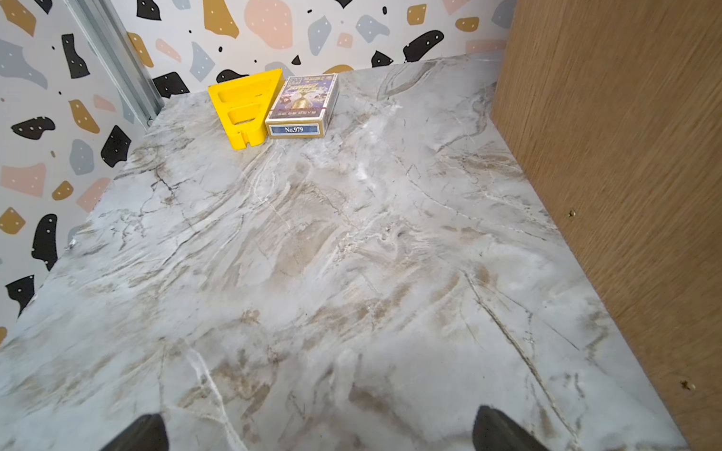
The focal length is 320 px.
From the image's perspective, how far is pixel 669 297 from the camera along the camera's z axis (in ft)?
0.509

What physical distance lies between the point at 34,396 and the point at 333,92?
338 millimetres

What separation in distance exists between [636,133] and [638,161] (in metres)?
0.012

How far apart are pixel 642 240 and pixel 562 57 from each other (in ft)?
0.365

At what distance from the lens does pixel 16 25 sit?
28.1 centimetres

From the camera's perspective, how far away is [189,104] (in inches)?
15.70

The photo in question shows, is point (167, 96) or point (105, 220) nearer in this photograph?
point (105, 220)

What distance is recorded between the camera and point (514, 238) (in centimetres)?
22.7

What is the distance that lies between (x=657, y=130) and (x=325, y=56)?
0.351 meters

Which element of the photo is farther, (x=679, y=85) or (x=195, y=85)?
(x=195, y=85)

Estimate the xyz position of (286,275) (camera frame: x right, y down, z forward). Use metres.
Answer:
(-0.054, 0.033, 0.219)

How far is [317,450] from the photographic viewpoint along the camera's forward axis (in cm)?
15.0

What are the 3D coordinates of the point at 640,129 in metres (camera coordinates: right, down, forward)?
(0.124, -0.040, 0.165)

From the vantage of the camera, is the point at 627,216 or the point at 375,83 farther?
the point at 375,83

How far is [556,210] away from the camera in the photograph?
0.751 ft

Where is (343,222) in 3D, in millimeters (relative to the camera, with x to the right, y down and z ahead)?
(-16, -1, 248)

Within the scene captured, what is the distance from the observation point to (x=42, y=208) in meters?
0.291

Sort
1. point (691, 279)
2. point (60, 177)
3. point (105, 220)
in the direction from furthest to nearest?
point (60, 177), point (105, 220), point (691, 279)

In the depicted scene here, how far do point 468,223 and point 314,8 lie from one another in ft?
0.998

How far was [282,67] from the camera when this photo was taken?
0.423 metres

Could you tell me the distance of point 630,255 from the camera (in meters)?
0.174

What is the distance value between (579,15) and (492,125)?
114 millimetres

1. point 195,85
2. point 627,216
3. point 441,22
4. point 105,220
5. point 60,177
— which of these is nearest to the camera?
point 627,216
